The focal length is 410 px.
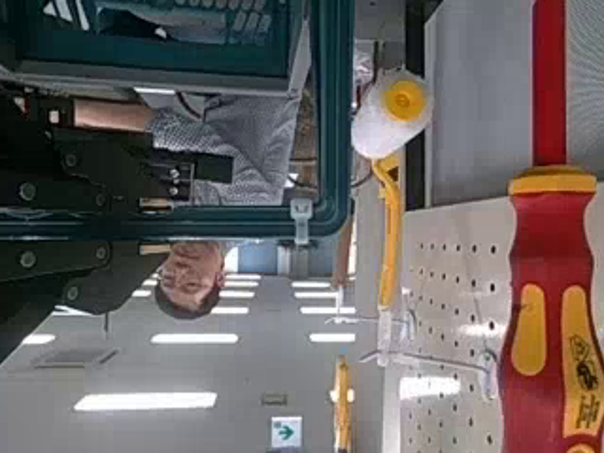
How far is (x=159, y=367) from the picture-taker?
447.9 centimetres

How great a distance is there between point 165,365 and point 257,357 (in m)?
1.007

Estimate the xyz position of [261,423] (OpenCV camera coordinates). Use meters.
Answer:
(-0.353, 1.758, 3.646)

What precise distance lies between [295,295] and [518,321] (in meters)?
4.923

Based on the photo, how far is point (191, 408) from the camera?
3.916 m

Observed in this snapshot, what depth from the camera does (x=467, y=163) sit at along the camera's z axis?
41.3 centimetres

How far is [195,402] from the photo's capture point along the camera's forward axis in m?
3.962

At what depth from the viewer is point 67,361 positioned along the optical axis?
469.2 centimetres

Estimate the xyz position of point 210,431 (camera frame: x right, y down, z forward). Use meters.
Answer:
(-0.807, 1.829, 3.683)

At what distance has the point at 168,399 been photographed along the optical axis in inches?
159.06

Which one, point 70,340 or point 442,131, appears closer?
point 442,131

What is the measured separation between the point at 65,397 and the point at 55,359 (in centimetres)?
67.4

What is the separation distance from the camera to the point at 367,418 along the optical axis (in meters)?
2.637

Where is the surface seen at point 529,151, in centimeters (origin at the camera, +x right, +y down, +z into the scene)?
(18.0, -5.9, 31.0)

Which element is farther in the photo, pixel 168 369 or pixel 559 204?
pixel 168 369

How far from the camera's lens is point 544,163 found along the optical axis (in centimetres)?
12.0

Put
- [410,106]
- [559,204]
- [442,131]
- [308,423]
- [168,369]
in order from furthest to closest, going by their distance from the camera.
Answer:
[168,369] > [308,423] > [442,131] > [410,106] > [559,204]

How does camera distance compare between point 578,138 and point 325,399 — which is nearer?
point 578,138

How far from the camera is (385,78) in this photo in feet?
0.840

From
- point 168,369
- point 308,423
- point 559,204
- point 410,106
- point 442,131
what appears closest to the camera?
point 559,204

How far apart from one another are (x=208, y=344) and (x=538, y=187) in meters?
4.879

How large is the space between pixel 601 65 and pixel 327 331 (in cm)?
444.1

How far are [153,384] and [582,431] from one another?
4.717 meters
